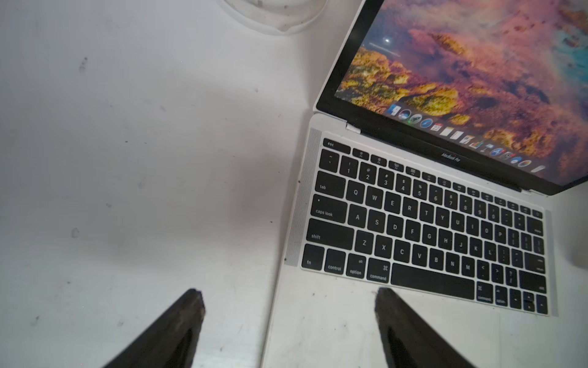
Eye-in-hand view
Q1. Left or right of the claw is the laptop at pixel (448, 134)?
A1. Right.

Q2. Left or right of the claw is the white container at pixel (274, 17)?
A2. Left.

Q3. Vertically, in the tool's frame, how far is it from the tool tip's line to the laptop at pixel (448, 134)?
A3. 1.5in up.

Q4. fingertips to the laptop at pixel (448, 134), forward component along the approach axis only?
A4. Approx. 4.7in.

Q5. Would the white container at pixel (274, 17) remain out ahead of the end effector after it moves 2.9in forward? True or false?
A5. True.

Q6. In the gripper's own coordinates, how far up or down is the white container at pixel (274, 17) from its approach axis?
A6. 4.9in up.

